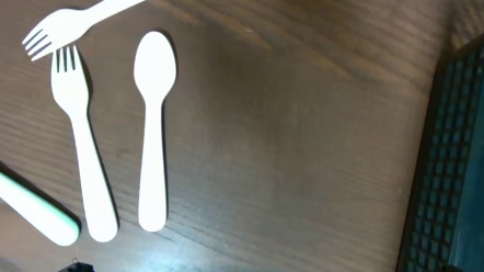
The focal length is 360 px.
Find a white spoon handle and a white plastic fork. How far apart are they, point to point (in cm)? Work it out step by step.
White spoon handle: pixel (152, 174), depth ~ 29.7 cm
White plastic fork: pixel (70, 87), depth ~ 28.7 cm
Offset in the image plane ~ 9.6 cm
Depth offset = 29.7 - 28.7 = 1.0 cm
Total distance = sqrt(offset in the image plane**2 + depth offset**2) = sqrt(9.6**2 + 1.0**2) = 9.7 cm
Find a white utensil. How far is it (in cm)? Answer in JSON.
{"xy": [65, 25], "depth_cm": 28.8}
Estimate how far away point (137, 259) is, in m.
0.297
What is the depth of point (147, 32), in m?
0.298
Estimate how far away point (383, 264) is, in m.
0.318
